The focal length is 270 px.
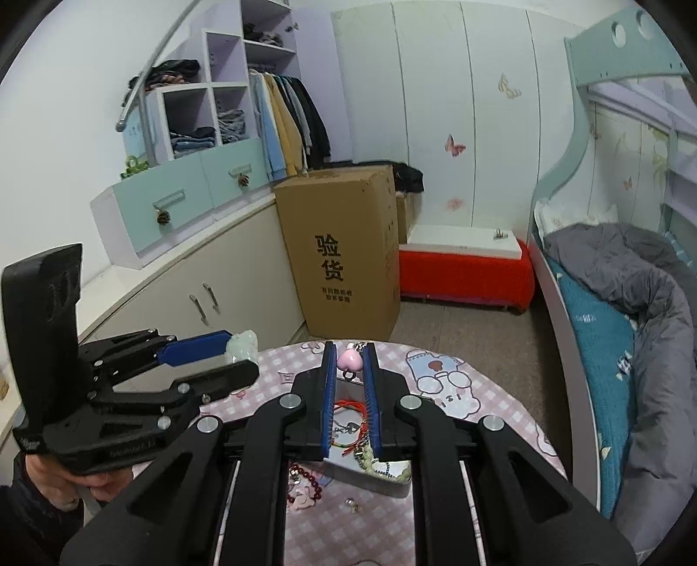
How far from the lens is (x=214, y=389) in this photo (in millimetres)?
126

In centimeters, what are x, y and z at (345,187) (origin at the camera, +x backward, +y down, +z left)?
(-94.1, -35.0, 0.7)

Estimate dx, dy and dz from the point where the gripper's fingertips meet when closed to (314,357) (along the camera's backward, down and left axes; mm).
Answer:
(-269, 76, 52)

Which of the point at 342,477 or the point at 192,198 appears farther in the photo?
the point at 192,198

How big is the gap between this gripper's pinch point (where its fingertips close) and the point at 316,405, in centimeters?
5.2

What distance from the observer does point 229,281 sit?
93.6 centimetres

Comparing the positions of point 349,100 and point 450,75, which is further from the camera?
point 349,100

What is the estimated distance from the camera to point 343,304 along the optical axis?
127.6 cm

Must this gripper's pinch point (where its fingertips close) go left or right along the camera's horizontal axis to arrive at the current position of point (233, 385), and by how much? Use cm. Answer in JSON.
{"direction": "left", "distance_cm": 6.9}

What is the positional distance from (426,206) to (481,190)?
0.364 meters

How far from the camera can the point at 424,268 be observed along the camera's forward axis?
1.395 metres

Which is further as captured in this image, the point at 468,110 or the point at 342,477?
the point at 468,110

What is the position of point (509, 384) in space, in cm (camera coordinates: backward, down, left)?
(-99.7, 45.7, -73.5)

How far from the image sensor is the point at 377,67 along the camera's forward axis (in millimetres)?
1179

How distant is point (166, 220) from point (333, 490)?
86.5 cm

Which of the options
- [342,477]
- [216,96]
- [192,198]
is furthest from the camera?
[216,96]

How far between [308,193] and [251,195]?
297 mm

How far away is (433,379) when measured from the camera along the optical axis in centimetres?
32.7

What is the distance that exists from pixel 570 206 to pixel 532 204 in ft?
0.849

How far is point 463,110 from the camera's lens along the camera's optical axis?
116.7 centimetres

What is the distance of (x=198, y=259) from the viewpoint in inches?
31.45

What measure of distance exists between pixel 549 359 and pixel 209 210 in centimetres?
169.1

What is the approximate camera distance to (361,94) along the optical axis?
1.308 metres

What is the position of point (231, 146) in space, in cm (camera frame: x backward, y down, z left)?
(-94.2, -57.3, 48.5)

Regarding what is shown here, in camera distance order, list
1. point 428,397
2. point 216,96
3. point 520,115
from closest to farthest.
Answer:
point 428,397
point 216,96
point 520,115

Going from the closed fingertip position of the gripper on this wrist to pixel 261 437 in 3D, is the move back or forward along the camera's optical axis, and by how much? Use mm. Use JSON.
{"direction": "back", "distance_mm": 69}

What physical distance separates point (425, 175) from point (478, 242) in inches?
20.12
